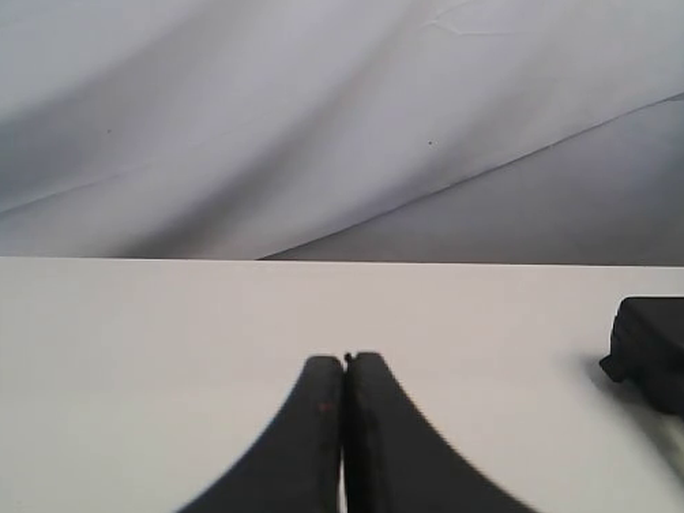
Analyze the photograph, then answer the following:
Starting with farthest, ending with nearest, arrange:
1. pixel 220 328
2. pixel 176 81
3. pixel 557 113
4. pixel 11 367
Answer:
1. pixel 557 113
2. pixel 176 81
3. pixel 220 328
4. pixel 11 367

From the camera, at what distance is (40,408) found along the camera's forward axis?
0.476 metres

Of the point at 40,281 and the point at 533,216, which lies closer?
the point at 40,281

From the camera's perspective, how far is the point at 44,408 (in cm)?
47.6

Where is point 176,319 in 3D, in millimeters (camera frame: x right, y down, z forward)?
(-147, 56, 594)

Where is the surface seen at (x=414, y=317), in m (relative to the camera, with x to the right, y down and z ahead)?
(0.067, 0.055, 0.613)

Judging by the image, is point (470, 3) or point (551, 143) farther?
point (551, 143)

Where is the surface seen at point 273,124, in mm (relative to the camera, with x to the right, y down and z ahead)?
(-92, -176, 894)

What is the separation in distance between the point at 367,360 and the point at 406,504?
46 millimetres

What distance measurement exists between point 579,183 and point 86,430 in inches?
30.99

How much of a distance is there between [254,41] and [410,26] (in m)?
0.203

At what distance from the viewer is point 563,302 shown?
2.135 feet

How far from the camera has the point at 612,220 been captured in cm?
103.3

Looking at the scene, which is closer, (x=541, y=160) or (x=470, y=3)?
(x=470, y=3)

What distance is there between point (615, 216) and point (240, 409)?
29.76 inches

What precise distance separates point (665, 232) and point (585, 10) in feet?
1.239

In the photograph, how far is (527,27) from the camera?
34.93 inches

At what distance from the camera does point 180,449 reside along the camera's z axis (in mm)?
439

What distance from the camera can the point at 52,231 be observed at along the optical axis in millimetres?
916

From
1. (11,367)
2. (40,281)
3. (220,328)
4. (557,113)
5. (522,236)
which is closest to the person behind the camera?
(11,367)

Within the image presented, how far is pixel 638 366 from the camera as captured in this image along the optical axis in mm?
499

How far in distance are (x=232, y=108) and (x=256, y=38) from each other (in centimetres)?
9.3

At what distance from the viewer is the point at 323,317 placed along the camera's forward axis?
23.91 inches
